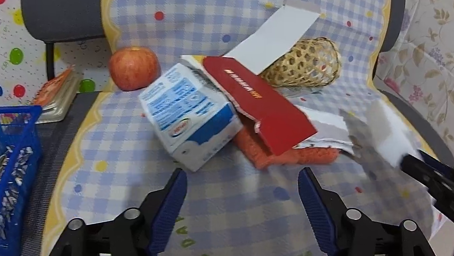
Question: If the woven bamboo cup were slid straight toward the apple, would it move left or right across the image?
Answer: left

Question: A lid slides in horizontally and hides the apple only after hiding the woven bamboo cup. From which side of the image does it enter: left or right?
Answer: right

